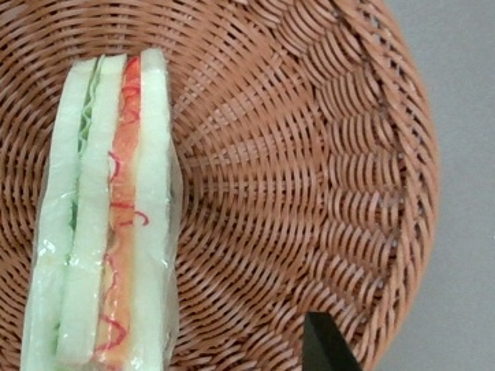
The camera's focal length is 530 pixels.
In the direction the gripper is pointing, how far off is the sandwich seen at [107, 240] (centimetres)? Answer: Approximately 3.5cm.
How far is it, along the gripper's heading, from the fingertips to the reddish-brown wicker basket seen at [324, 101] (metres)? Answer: Approximately 0.117m.
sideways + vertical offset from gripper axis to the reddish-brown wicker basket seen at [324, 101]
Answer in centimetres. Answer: Right 8.1cm, up 5.8cm.
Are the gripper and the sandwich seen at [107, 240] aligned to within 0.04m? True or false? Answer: True.
